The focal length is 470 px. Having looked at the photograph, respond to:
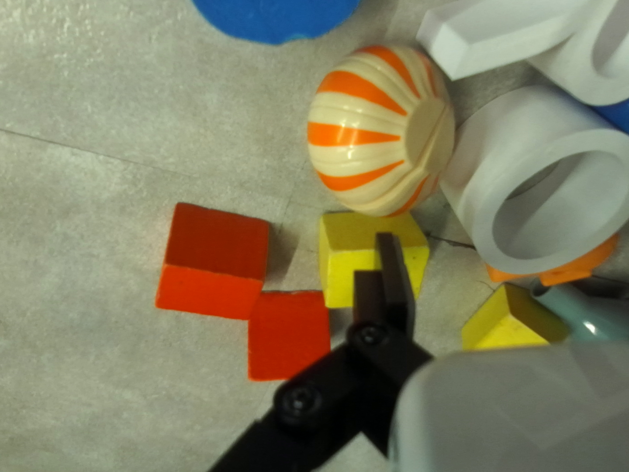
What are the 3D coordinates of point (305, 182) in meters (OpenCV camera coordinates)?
(-0.003, -0.022, 0.198)

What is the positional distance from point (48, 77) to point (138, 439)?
0.776 feet

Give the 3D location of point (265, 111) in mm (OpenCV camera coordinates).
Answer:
(-18, -47, 177)

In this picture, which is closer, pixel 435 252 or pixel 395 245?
pixel 395 245

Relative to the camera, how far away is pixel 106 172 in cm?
18.6

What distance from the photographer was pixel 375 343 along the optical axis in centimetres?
10.4

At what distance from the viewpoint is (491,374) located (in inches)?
2.97

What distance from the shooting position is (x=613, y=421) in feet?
0.217

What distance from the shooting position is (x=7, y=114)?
16.9cm

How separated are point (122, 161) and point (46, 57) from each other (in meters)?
0.042

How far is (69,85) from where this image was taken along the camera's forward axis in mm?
164

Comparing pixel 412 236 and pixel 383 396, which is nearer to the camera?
pixel 383 396

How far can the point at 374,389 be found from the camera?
4.02 inches

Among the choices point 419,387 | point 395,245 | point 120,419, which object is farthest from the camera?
point 120,419

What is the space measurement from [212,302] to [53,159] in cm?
8.0

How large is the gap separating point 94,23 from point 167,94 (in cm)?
3.0

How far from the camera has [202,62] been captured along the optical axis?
0.537ft
